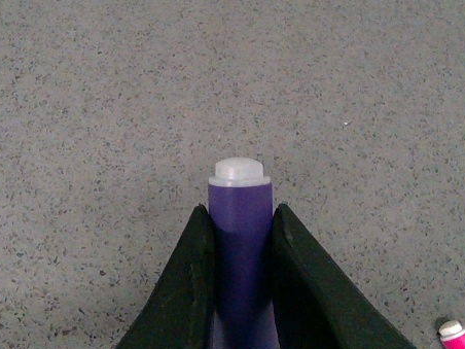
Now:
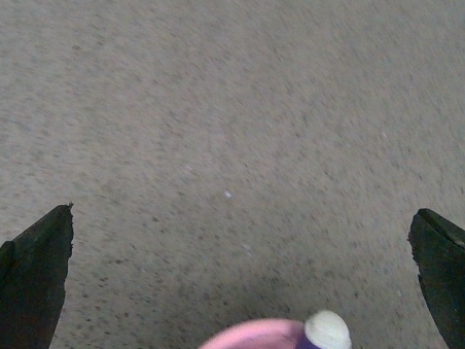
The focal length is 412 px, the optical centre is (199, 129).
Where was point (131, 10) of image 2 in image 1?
[49, 32]
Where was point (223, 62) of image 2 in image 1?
[159, 72]
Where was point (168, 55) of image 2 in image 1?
[96, 76]
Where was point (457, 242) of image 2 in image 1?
on the gripper
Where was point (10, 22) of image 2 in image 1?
out of view
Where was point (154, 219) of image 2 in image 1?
[101, 273]
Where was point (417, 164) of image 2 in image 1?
[384, 150]
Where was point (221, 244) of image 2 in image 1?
hidden
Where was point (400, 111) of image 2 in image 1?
[359, 94]
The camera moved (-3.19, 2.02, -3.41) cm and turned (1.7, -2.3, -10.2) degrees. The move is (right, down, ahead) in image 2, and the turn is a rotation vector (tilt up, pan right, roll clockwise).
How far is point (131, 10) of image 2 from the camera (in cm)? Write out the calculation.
Match in image 1: (49, 32)
Lens distortion: small
Corrected for the turn = (49, 32) rotated by (-1.7, 2.3, 10.2) degrees = (86, 23)
Shift in x = 86 - 131 = -45 px
Pixels from centre = 86 - 199 = -113 px
Depth = (focal length * move right - pixels from centre * move ahead) / shift = (412 * (-3.19) - (-113) * (-3.41)) / (-45) = (-1314.28 - 385.33) / (-45) = -1699.61 / (-45) = 37.8 cm
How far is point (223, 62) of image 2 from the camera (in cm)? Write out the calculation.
Match in image 1: (159, 72)
Lens distortion: small
Corrected for the turn = (159, 72) rotated by (-1.7, 2.3, 10.2) degrees = (185, 80)
Shift in x = 185 - 223 = -38 px
Pixels from centre = 185 - 199 = -14 px
Depth = (focal length * move right - pixels from centre * move ahead) / shift = (412 * (-3.19) - (-14) * (-3.41)) / (-38) = (-1314.28 - 47.74) / (-38) = -1362.02 / (-38) = 35.8 cm
